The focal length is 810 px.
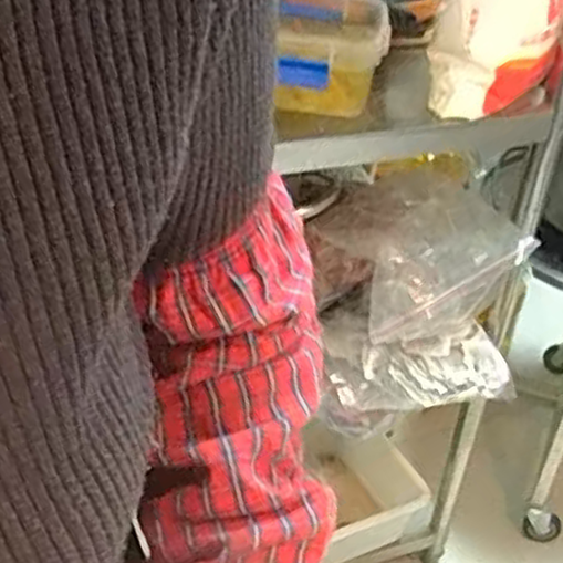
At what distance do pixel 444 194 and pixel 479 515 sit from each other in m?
0.875

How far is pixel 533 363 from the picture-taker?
2.088 meters

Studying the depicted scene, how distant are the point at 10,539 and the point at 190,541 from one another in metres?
0.150

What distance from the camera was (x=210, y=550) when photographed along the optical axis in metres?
0.338

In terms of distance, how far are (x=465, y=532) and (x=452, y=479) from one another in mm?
361

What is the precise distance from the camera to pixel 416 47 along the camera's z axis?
3.466 feet

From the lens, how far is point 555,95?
99.5cm

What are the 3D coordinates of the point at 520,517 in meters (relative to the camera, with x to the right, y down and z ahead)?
(0.510, 0.500, 1.634)

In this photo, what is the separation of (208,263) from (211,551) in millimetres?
123

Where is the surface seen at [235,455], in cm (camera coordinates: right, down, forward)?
(-2.0, 7.5, 33.9)

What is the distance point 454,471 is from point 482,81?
715mm

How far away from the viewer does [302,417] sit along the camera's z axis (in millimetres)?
363

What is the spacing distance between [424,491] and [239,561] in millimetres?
1099

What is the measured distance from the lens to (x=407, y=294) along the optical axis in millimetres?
1006

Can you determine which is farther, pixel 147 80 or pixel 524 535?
pixel 524 535

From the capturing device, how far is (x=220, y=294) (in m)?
0.342

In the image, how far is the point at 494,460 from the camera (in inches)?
69.33

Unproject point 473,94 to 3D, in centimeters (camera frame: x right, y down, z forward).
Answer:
(22.0, -20.7, 94.5)

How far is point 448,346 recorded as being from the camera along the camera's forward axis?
1.128m
